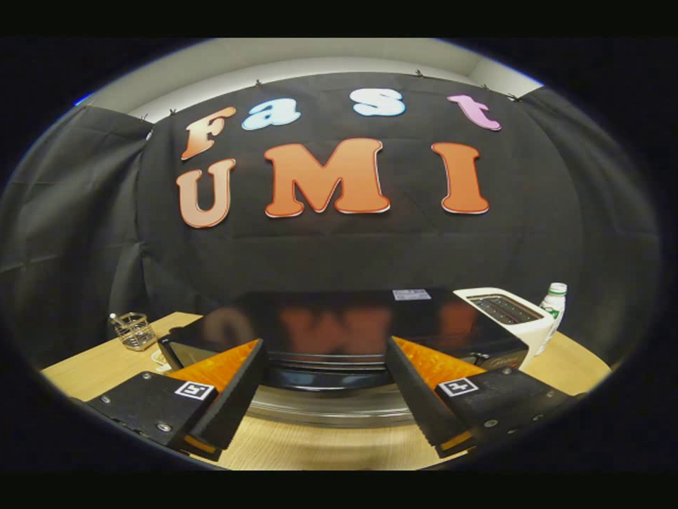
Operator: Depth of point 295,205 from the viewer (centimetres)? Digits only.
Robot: 69.6
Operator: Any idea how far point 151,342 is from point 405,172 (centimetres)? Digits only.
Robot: 96.5
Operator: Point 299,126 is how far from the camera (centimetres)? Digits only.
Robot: 67.0
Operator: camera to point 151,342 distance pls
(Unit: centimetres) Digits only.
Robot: 43.2
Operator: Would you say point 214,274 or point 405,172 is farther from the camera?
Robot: point 214,274
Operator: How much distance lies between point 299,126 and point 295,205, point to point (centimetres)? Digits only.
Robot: 34.2
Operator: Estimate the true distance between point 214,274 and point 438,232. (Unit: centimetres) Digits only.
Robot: 81.1
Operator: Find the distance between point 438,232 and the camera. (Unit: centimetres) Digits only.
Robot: 64.7
